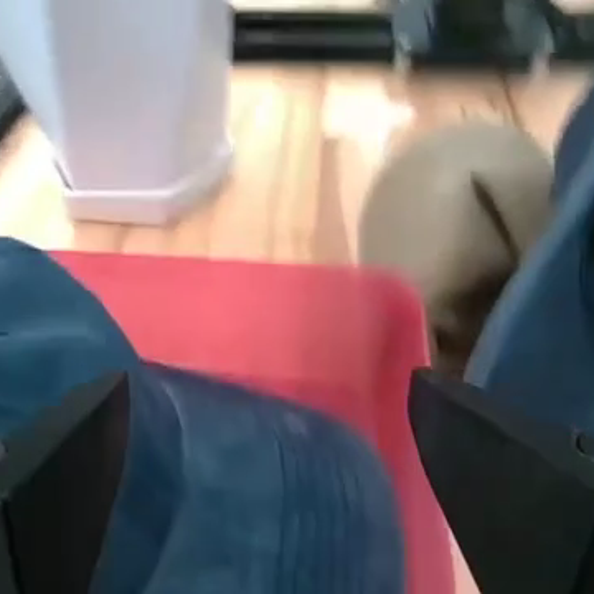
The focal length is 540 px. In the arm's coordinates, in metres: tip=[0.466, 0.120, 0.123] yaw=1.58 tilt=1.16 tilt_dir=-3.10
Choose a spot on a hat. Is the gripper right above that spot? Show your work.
Hat: at (254, 510)
Where the gripper would land: (277, 536)
Offset right in the picture ≈ -0.007 m
Offset up in the picture ≈ 0.007 m
Picture right, in the arm's axes = (cos(yaw), sin(yaw)) = (cos(1.58), sin(1.58)) = (-0.009, 1.000)
Picture up, in the arm's axes = (-sin(yaw), cos(yaw)) = (-1.000, -0.009)
Move = offset right · picture right + offset up · picture up = -0.007 · (-0.009, 1.000) + 0.007 · (-1.000, -0.009) = (-0.007, -0.007) m
Goal = tip + move = (0.466, 0.120) + (-0.007, -0.007) = (0.459, 0.113) m
Length of the move = √((-0.007)² + (-0.007)²) = 0.010 m
Lined up (within 0.02 m)? 0.010 < 0.02, so yes
